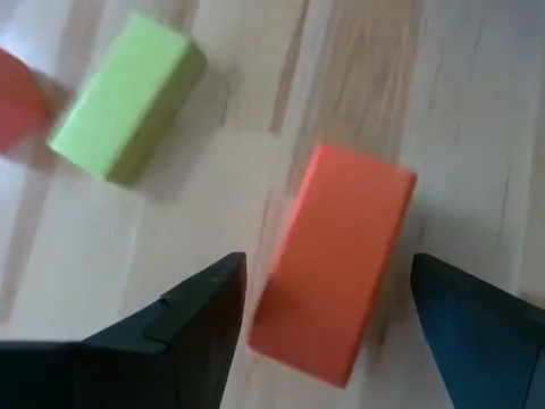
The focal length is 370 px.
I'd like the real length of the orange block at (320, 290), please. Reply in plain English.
5.7 centimeters end to end.

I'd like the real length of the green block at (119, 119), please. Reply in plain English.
5.9 centimeters end to end.

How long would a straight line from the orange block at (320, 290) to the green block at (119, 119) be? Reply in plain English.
About 9.4 centimeters, straight-line.

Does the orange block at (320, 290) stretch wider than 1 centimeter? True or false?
True

